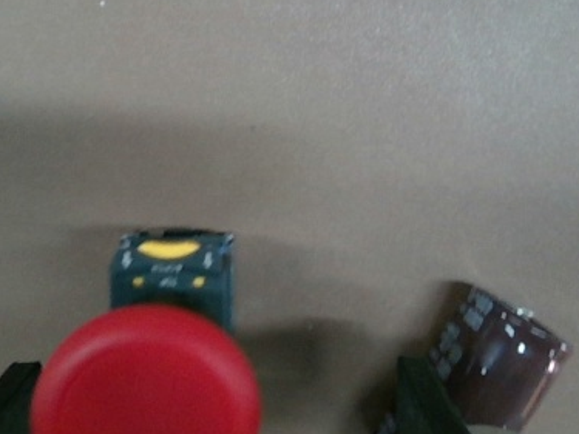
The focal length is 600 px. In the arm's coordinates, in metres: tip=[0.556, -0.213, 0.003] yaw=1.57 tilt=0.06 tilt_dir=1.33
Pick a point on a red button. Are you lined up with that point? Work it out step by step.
Red button: pixel (145, 408)
Going straight down, the gripper lands at: (223, 354)
Gap right in the image ≈ -0.011 m
Gap up in the image ≈ 0.026 m (measured in the arm's xy plane; from this camera angle, the point appears below the landing spot)
Image right, in the arm's axes = (cos(yaw), sin(yaw)) = (cos(1.57), sin(1.57)) = (0.001, 1.000)
Image up, in the arm's axes = (-sin(yaw), cos(yaw)) = (-1.000, 0.001)
Move = gap right × image right + gap up × image up = -0.011 × (0.001, 1.000) + 0.026 × (-1.000, 0.001) = (-0.026, -0.011) m
Target = tip + move = (0.556, -0.213) + (-0.026, -0.011) = (0.530, -0.224) m
Distance to move = √((-0.026)² + (-0.011)²) = 0.028 m
Lined up (within 0.02 m)? 0.028 ≥ 0.02, so no
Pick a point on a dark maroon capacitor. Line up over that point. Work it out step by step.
Dark maroon capacitor: pixel (504, 349)
Going straight down, the gripper lands at: (223, 354)
Gap right in the image ≈ 0.074 m
Gap up in the image ≈ 0.008 m
Image right, in the arm's axes = (cos(yaw), sin(yaw)) = (cos(1.57), sin(1.57)) = (0.001, 1.000)
Image up, in the arm's axes = (-sin(yaw), cos(yaw)) = (-1.000, 0.001)
Move = gap right × image right + gap up × image up = 0.074 × (0.001, 1.000) + 0.008 × (-1.000, 0.001) = (-0.008, 0.074) m
Target = tip + move = (0.556, -0.213) + (-0.008, 0.074) = (0.548, -0.139) m
Distance to move = √((-0.008)² + 0.074²) = 0.074 m
Lined up to begin with (within 0.02 m)? 0.074 ≥ 0.02, so no
